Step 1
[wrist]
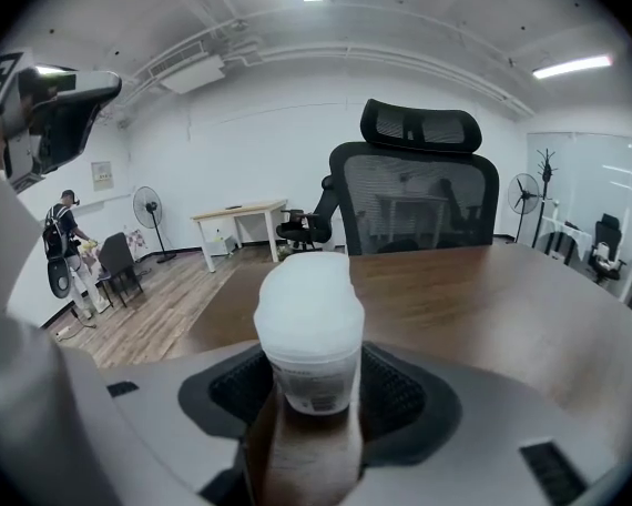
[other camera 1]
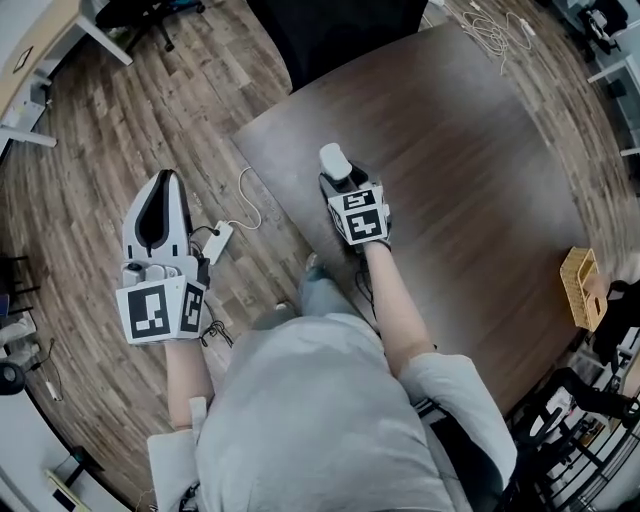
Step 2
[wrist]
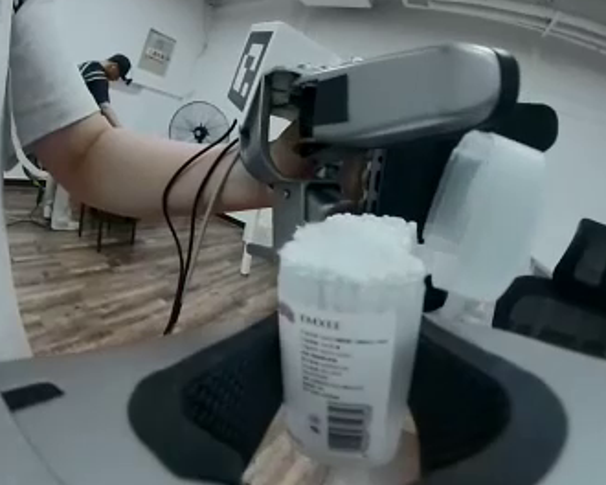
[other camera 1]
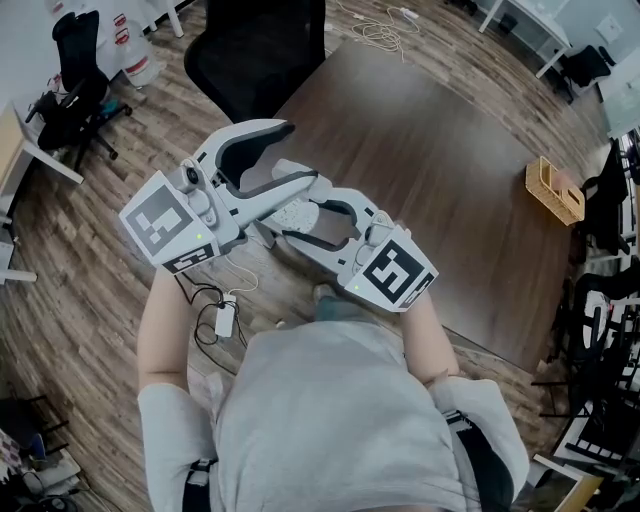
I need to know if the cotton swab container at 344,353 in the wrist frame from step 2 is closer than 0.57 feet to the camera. yes
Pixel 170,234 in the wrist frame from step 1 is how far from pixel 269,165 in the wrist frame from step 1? 8.0 feet
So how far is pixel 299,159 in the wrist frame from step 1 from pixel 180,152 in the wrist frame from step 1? 7.0 feet
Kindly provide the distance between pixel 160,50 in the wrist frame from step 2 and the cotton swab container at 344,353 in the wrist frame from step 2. 14.3 feet
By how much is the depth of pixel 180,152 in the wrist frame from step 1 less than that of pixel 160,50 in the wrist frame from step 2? 2.8 feet
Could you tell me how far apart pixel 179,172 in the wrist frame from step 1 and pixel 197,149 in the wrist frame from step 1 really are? 1.8 feet
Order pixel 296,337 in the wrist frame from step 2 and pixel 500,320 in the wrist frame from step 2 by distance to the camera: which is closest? pixel 296,337 in the wrist frame from step 2
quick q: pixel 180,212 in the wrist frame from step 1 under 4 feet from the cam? no
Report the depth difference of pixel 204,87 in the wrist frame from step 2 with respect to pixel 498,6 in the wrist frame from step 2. 7.3 feet
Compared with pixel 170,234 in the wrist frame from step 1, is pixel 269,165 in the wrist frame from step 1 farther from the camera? no
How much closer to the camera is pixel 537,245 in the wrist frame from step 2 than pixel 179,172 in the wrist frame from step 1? 1.1 feet
